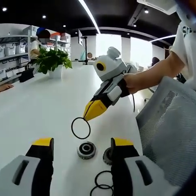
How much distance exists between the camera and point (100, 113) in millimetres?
177

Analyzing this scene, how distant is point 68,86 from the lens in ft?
1.771

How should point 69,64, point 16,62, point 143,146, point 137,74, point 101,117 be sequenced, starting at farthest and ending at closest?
1. point 16,62
2. point 69,64
3. point 101,117
4. point 137,74
5. point 143,146

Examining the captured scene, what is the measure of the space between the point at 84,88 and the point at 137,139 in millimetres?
412

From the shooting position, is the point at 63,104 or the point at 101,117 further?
the point at 63,104

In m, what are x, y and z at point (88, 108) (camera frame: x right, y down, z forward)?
(-0.021, 0.023, 0.187)

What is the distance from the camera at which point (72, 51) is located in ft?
16.368

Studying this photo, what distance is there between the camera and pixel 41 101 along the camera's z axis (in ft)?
1.155

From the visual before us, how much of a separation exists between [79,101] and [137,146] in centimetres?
29.9

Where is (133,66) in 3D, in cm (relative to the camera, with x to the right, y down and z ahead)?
(37.2, -32.1, 80.0)

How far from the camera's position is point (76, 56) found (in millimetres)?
5110

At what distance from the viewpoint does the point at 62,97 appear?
1.328 ft

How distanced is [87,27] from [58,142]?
541.4 cm

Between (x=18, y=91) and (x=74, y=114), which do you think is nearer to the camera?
(x=74, y=114)

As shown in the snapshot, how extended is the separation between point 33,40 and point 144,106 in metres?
3.305

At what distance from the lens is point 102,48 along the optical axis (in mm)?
4928

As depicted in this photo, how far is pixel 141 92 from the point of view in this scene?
8.635ft
